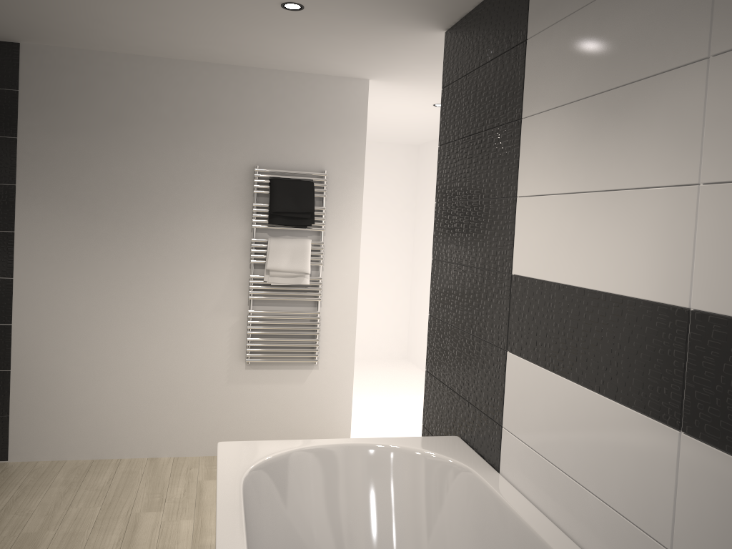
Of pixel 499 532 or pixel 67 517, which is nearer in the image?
pixel 499 532

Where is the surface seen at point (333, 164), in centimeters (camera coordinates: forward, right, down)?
(421, -22, -60)

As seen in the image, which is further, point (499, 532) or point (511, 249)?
point (511, 249)

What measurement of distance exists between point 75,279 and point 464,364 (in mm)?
2523

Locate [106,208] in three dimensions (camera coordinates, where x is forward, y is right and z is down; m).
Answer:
(3.91, -1.60, -0.28)

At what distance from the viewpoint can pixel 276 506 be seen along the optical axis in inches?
90.8

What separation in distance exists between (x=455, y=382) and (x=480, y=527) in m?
0.70

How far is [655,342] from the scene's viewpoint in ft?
5.02

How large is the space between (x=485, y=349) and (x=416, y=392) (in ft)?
12.0

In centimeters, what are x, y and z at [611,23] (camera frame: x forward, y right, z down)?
(176, 68, -64)

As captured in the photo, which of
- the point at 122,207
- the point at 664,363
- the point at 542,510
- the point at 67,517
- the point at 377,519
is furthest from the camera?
the point at 122,207

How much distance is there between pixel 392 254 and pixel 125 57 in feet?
13.7

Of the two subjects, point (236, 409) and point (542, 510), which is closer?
point (542, 510)

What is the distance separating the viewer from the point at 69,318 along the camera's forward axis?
3.90 metres

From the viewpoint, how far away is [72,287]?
389cm

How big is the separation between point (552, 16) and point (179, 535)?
9.26ft

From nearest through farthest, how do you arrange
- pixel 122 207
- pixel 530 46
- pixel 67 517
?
pixel 530 46, pixel 67 517, pixel 122 207

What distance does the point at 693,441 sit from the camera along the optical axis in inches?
55.0

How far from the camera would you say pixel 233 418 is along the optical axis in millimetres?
4154

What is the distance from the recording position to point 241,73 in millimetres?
4042

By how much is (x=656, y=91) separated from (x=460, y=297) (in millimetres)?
1376

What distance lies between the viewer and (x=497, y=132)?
2.47 m

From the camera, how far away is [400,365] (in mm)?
7167
